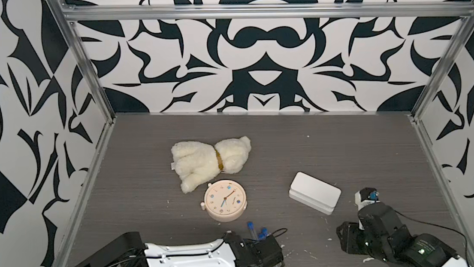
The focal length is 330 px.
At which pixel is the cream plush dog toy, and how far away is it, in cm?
(195, 163), 96.5 cm
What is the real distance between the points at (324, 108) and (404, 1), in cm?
45.4
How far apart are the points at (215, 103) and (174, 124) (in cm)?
17.8
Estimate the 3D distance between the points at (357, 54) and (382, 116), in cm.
28.9
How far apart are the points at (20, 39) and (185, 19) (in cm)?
42.9
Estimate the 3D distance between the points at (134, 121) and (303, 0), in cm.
73.0
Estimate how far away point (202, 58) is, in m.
1.090
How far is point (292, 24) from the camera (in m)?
1.002
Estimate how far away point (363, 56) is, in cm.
109.2
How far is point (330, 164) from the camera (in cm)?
110.8
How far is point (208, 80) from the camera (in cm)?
115.2
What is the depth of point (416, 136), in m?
1.215
